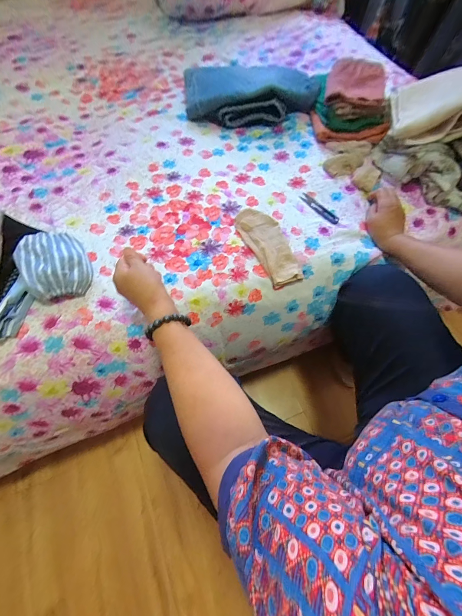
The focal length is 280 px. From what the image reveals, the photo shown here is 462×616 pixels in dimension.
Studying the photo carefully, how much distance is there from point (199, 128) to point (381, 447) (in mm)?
768

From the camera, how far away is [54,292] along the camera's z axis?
17.87 inches

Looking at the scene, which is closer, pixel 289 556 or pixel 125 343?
pixel 289 556

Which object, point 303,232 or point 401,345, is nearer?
point 401,345

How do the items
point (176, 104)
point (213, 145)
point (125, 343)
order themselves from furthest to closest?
point (176, 104) → point (213, 145) → point (125, 343)

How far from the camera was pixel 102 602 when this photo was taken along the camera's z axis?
0.65 m

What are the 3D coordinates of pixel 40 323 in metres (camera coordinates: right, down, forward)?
(-0.315, 0.026, 0.461)

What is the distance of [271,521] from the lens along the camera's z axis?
0.21 meters

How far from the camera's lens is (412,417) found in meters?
0.28

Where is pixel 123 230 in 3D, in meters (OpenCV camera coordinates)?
(-0.212, -0.153, 0.553)

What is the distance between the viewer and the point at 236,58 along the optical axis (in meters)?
0.94

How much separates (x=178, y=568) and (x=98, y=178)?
3.128 feet

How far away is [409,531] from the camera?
0.555 ft

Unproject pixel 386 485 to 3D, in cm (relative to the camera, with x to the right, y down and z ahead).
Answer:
(12.1, 13.9, 21.4)

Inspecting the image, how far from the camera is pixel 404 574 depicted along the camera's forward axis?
0.14 m

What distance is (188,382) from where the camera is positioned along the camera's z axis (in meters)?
0.33

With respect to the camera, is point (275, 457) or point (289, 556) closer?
point (289, 556)

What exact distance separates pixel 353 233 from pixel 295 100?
1.312 feet

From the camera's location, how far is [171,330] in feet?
1.18

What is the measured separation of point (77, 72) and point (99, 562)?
1335 millimetres

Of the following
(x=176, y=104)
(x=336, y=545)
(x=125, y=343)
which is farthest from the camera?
(x=176, y=104)

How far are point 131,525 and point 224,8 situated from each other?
67.06 inches

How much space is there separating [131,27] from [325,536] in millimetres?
1388
